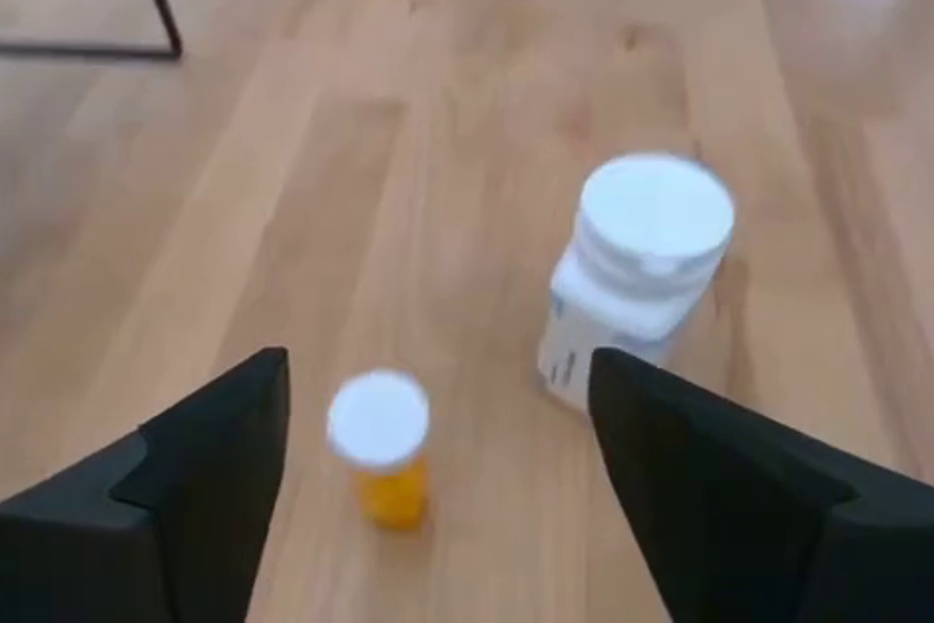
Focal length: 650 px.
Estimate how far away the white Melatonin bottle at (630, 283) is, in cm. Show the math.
True span ≈ 4.0 cm
Opposite edges: (558, 259), (697, 306)
Span in pixels = sqrt((697 - 558)^2 + (306 - 259)^2) = 147 px
Depth = focal length * true span / span in pixels = 650 * 4.0 / 147 = 17.7 cm
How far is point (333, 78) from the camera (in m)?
0.361
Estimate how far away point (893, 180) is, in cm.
27.6
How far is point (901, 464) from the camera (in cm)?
20.3
